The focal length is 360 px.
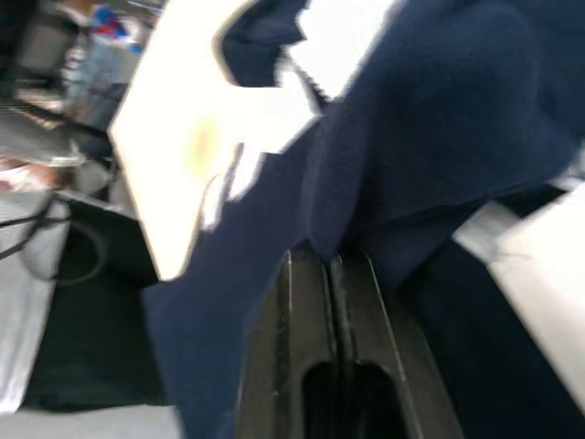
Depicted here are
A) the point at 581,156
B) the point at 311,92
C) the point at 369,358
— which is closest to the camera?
the point at 369,358

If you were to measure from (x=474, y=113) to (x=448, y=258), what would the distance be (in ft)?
0.114

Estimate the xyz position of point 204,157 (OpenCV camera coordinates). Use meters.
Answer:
(-0.069, -0.051, 0.297)

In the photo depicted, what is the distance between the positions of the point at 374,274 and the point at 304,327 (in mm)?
19

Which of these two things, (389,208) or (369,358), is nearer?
(369,358)

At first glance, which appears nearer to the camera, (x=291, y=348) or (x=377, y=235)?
(x=291, y=348)

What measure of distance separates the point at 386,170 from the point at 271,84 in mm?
112

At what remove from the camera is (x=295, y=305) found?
6.6 centimetres

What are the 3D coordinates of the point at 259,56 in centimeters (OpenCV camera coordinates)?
(-1.4, -7.9, 17.5)

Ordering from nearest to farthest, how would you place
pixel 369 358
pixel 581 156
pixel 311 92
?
pixel 369 358 < pixel 581 156 < pixel 311 92

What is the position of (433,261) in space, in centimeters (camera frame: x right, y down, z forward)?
(3.6, 1.0, 8.9)

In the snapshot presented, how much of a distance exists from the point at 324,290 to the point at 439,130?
0.047 metres

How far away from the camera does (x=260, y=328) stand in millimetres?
64

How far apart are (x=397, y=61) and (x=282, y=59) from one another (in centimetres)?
9.8

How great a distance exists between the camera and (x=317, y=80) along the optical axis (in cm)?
13.3

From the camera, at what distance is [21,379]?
470mm

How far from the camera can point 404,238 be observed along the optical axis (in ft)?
0.289

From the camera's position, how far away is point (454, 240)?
9.0 cm

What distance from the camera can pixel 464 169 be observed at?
0.085 meters

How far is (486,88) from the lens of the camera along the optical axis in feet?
0.259

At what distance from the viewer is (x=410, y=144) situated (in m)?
0.086

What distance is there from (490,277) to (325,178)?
0.160ft

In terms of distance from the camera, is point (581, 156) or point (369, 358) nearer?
point (369, 358)
